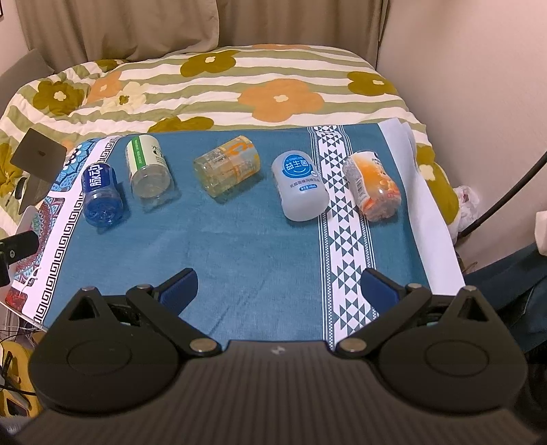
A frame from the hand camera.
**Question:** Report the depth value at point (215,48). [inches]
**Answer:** Close to 43.5 in.

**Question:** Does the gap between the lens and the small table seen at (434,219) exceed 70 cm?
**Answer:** no

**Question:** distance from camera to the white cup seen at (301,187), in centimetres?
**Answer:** The camera is 29.5 cm from the white cup seen at (301,187).

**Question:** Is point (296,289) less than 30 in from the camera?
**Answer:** yes

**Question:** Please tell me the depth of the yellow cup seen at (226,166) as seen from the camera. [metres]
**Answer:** Close to 0.326 m.

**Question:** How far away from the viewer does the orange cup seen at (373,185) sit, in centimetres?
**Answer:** The camera is 30.4 cm from the orange cup seen at (373,185).

